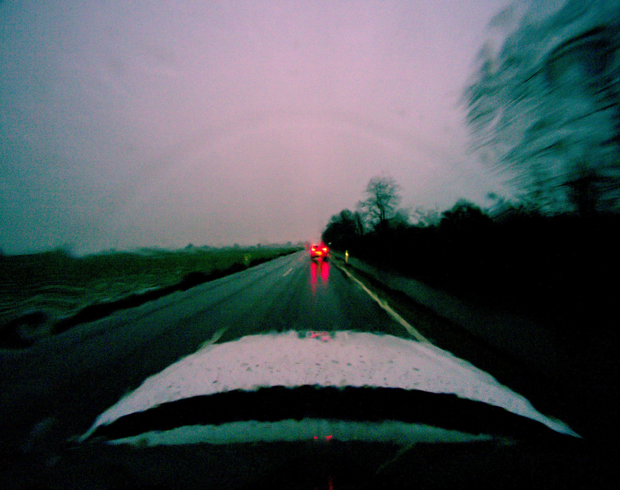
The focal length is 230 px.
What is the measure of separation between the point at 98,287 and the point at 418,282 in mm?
20866

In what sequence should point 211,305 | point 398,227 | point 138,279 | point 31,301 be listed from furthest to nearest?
point 398,227 → point 138,279 → point 31,301 → point 211,305

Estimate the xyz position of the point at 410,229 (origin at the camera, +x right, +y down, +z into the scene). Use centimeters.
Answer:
(1800, -269, 4331)

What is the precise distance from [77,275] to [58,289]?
15.3 metres

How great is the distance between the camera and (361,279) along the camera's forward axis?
1056 centimetres

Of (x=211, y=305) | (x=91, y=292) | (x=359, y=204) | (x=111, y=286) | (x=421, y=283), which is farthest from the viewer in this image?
(x=359, y=204)

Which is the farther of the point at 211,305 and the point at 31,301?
the point at 31,301

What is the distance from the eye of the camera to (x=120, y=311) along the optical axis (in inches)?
260

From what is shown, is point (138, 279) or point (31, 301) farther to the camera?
point (138, 279)

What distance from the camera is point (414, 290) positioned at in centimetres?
835

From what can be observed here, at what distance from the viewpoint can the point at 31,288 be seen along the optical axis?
17.6 meters

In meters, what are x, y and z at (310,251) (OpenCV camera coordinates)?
(-0.41, 0.73, 22.68)

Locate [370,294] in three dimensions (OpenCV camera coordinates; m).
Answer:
(1.74, 1.57, 7.25)

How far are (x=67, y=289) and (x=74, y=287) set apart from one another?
3.22 feet

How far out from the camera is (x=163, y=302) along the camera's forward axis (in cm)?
734

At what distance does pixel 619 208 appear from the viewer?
515cm

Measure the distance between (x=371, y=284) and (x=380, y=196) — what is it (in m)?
31.4

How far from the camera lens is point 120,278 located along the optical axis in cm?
2232

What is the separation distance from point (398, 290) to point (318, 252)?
14.6 m

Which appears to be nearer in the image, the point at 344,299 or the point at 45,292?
the point at 344,299

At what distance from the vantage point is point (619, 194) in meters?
5.09

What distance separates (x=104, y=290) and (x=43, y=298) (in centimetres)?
259

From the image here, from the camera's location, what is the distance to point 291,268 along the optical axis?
51.8 feet
